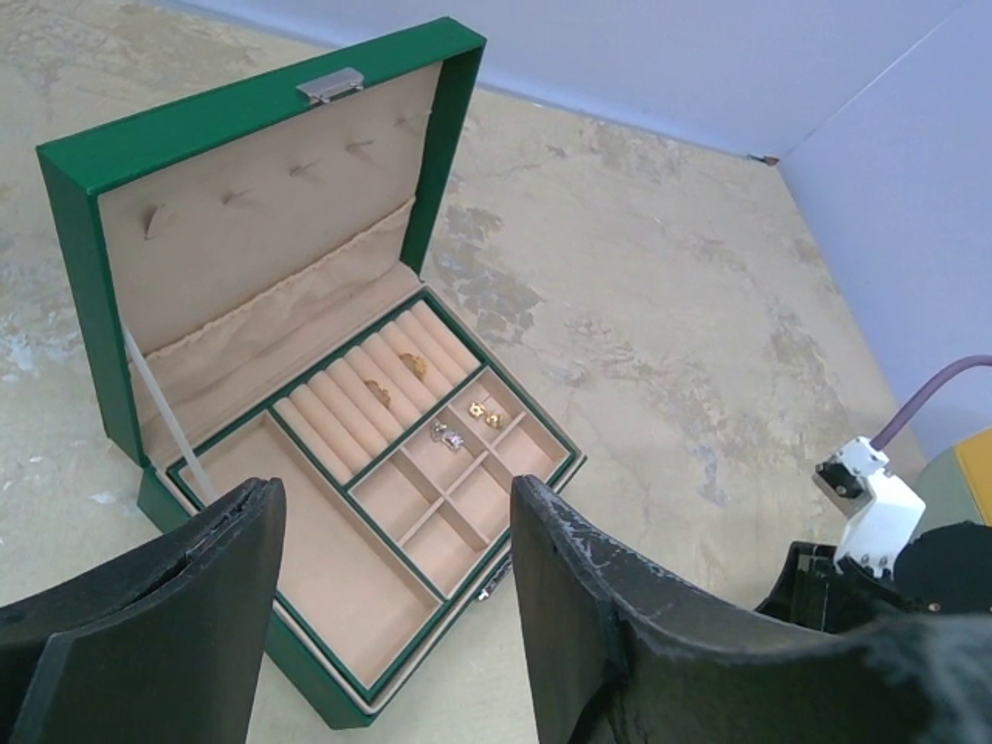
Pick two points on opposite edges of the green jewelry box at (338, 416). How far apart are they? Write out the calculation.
Actual size: about 28.9 cm
Edge pixels: (256, 78), (404, 681)
Size in pixels = sqrt((404 - 256)^2 + (681 - 78)^2) = 621 px
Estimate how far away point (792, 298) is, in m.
0.780
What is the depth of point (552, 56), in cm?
73.5
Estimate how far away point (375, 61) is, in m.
0.295
